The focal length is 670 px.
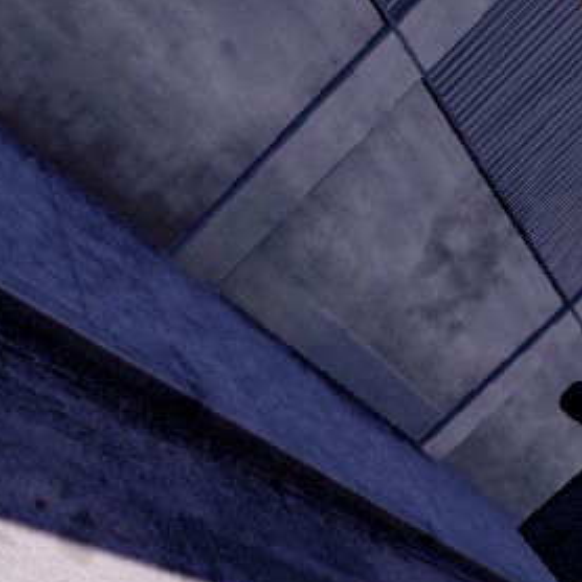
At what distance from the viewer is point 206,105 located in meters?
10.5

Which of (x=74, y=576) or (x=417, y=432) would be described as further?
(x=417, y=432)

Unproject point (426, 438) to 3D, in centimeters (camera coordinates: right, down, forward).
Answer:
(333, 364, 1578)

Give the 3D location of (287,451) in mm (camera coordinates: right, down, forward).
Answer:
(-19, 1917, 7808)

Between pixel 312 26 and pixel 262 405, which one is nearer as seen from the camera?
pixel 262 405

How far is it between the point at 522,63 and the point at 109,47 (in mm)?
6736

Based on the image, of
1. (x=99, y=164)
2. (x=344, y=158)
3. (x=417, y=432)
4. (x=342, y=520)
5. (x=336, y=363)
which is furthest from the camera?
(x=417, y=432)

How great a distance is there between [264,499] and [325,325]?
6.51m

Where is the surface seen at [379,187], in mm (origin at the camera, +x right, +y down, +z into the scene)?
(1631, -1752, 12121)

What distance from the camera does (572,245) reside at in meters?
14.5

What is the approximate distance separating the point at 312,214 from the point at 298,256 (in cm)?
80

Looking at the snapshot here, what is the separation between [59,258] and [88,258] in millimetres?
734

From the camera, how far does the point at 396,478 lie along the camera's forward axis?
36.4 feet

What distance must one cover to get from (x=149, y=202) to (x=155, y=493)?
6267 millimetres

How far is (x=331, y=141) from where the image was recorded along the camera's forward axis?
11.2 metres

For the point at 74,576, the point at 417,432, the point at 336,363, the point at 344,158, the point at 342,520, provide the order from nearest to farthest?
the point at 74,576 → the point at 342,520 → the point at 344,158 → the point at 336,363 → the point at 417,432

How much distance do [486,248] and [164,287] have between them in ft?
23.3

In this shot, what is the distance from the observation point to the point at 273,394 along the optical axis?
9.37m

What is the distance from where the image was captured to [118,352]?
6430mm

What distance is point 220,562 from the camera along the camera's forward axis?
5236mm

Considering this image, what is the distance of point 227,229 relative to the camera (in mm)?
11279

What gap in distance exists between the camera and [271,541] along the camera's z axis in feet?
20.3
